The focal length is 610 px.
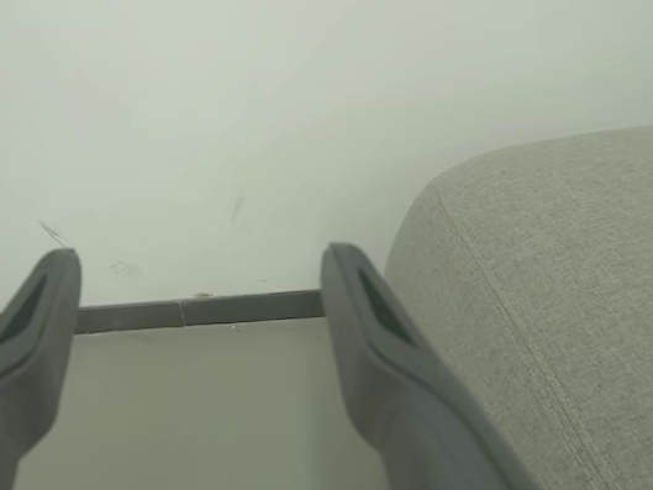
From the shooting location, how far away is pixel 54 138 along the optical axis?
2.458 ft

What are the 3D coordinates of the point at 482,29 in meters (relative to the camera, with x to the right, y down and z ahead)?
(0.164, -0.236, 0.747)

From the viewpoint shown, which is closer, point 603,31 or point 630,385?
point 630,385

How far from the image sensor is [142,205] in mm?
809

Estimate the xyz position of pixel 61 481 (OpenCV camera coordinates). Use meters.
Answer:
(-0.305, 0.280, 0.656)

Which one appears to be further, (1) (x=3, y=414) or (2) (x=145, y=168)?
(2) (x=145, y=168)

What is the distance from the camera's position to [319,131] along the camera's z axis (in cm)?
78.7

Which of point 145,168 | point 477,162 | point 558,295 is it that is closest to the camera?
point 558,295

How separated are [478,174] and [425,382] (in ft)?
1.407

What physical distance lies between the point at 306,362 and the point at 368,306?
0.761 meters

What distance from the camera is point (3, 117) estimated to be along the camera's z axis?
728mm

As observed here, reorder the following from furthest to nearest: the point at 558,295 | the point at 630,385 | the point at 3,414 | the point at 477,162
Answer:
1. the point at 477,162
2. the point at 558,295
3. the point at 630,385
4. the point at 3,414

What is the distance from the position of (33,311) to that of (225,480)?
2.097 feet

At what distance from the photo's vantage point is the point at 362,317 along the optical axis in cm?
9.7

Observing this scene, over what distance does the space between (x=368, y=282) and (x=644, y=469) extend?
0.734ft

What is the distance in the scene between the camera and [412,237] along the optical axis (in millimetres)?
524

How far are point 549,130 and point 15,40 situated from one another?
0.647 m

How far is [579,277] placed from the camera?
0.365 metres

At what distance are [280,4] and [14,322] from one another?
0.681 metres

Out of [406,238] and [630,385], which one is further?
[406,238]

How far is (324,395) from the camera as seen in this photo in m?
0.790

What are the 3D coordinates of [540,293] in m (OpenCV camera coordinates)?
(0.113, 0.027, 0.369)

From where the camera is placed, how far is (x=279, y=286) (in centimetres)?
89.6
